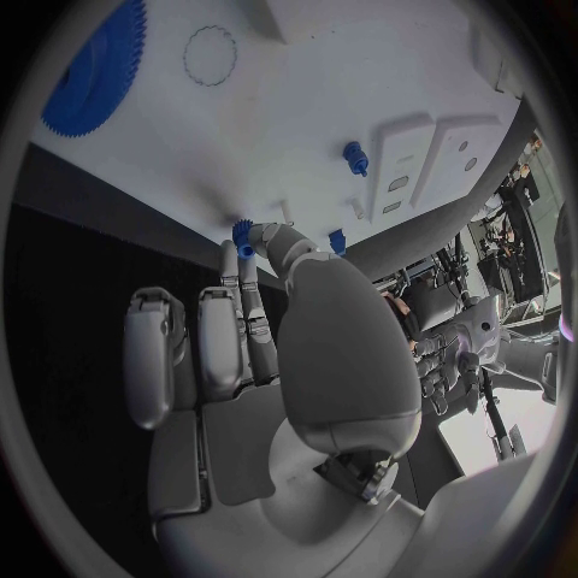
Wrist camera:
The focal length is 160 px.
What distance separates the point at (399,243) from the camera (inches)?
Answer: Estimated at 12.2 in.
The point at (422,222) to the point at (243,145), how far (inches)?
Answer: That's roughly 13.1 in.
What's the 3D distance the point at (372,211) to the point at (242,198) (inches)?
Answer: About 5.6 in.
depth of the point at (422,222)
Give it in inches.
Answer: 9.4 in from the camera.
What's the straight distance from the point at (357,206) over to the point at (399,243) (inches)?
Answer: About 9.7 in, straight-line.
